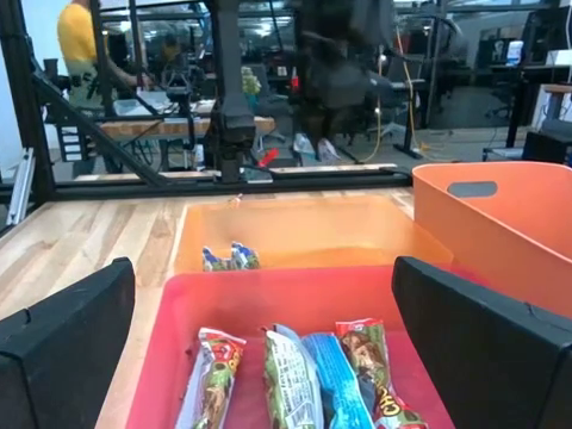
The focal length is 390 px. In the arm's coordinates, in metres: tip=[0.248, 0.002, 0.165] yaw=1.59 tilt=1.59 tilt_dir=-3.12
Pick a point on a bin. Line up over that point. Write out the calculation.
Bin: at (567, 267)
Spot straight below the gripper: below the picture
Gap right in the picture: about 0.181 m
Gap up in the picture: about 0.111 m
Picture right, in the arm's axes = (cos(yaw), sin(yaw)) = (cos(1.59), sin(1.59)) = (-0.019, 1.000)
Picture up, in the arm's axes = (-sin(yaw), cos(yaw)) = (-1.000, -0.019)
Move = gap right * picture right + gap up * picture up = 0.181 * (-0.019, 1.000) + 0.111 * (-1.000, -0.019) = (-0.114, 0.179) m
Target = tip + move = (0.248, 0.002) + (-0.114, 0.179) = (0.134, 0.181) m
Distance to move = sqrt((-0.114)^2 + 0.179^2) = 0.212 m
Lined up before the move (within 0.02 m)? 0.212 >= 0.02, so no
